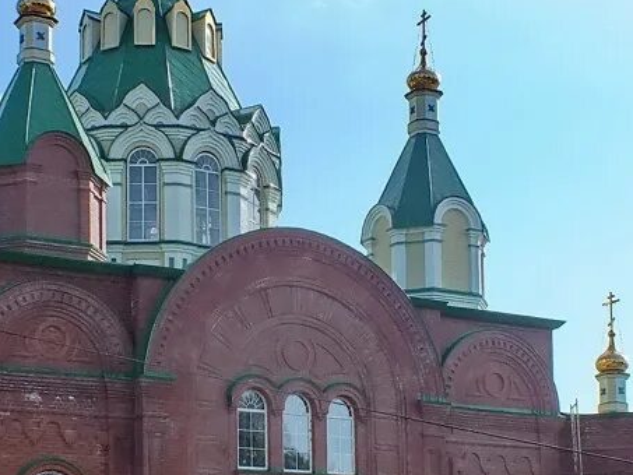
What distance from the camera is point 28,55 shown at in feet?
80.7

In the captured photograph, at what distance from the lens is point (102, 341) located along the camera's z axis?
73.5ft

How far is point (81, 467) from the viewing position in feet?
71.8

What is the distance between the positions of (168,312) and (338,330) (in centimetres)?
303

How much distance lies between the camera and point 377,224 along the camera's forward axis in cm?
2926

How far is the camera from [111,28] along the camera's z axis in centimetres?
2853

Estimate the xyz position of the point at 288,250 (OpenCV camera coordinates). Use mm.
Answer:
(-414, 197, 24030)

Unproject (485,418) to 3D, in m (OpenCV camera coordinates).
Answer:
(2.69, 2.88, 25.82)

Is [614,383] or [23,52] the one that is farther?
[614,383]

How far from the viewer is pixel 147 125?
26715 mm

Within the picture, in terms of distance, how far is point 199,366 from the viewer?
22.8 metres

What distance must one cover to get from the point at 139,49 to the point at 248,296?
643 cm

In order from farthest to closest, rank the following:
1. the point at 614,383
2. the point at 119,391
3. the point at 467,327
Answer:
the point at 614,383 → the point at 467,327 → the point at 119,391

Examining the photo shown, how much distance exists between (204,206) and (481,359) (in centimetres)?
518

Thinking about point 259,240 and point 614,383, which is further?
point 614,383

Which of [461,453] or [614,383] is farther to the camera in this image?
[614,383]

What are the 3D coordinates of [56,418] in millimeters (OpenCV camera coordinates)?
(-3503, 2439, 21841)

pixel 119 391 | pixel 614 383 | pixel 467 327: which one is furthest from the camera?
pixel 614 383

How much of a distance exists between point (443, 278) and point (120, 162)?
6071mm

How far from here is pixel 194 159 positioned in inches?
1047

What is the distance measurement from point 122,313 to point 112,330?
0.31m

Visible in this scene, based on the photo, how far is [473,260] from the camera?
1127 inches

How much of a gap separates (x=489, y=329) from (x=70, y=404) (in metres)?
7.60
